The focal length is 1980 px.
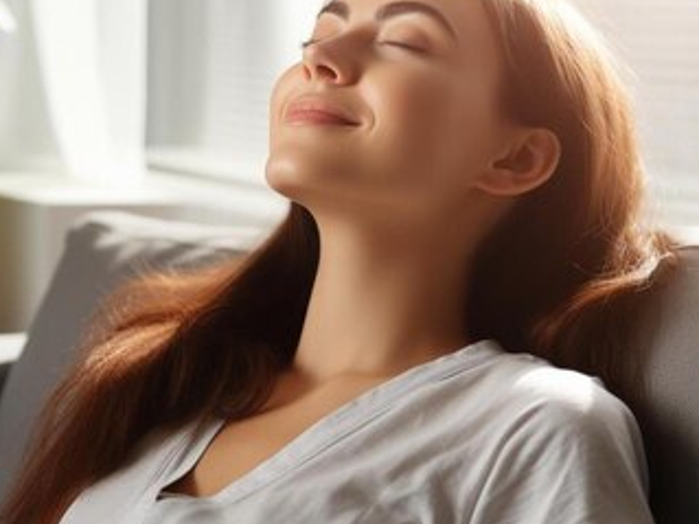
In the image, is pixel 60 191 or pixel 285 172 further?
pixel 60 191

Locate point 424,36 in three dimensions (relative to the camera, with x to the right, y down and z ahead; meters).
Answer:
(0.06, -0.17, 1.46)

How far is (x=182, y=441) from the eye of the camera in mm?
1511

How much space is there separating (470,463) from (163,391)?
13.7 inches

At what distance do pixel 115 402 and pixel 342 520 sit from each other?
32 cm

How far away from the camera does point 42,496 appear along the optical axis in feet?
5.22

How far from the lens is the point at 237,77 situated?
3.12 m

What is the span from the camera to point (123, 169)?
339 cm

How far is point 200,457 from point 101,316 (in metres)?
0.50

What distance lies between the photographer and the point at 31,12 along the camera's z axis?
143 inches

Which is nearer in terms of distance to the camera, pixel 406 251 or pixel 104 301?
pixel 406 251

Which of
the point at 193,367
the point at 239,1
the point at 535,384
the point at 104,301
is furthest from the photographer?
the point at 239,1

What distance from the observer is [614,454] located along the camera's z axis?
1287 mm

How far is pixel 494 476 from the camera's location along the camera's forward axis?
1.29 metres

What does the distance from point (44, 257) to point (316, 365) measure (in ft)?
5.64

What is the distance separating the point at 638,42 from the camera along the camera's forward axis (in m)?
2.25

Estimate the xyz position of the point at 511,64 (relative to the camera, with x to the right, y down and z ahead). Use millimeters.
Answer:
(119, -145, 1461)

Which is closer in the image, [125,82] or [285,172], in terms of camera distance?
[285,172]

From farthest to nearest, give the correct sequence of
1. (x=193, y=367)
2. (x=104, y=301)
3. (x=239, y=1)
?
(x=239, y=1) > (x=104, y=301) > (x=193, y=367)

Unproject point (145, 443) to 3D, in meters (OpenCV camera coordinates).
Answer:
(-0.16, 0.14, 1.55)

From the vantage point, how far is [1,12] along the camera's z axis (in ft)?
11.7

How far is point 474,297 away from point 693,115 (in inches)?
29.0

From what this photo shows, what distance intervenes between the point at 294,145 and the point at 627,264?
26 cm
